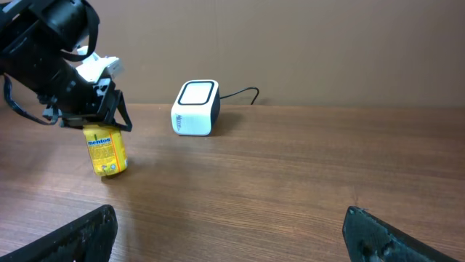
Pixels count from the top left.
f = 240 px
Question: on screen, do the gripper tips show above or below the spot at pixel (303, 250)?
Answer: above

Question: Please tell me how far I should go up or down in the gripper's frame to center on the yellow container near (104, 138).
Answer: down by 102 millimeters

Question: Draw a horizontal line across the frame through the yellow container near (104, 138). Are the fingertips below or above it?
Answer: below

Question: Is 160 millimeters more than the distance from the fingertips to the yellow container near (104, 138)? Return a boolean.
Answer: false

